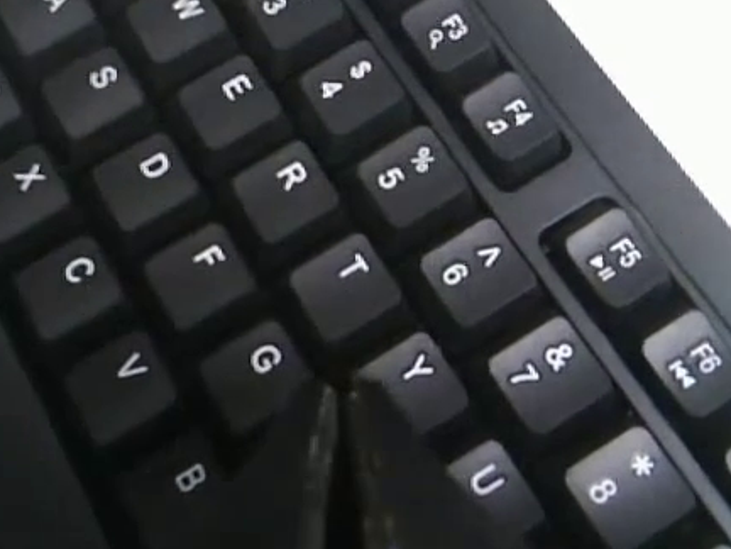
Work out how far left or right the keyboard located at (153, 156) is from the claw. Use meters. left: 0.031m
Estimate how much forward motion is left before the fingertips draw even with the keyboard located at (153, 156). Use meters. 0.037m
For the keyboard located at (153, 156), give the up-or-down offset from the gripper's boresight in the wrist image. Use meters. up: 0.040m
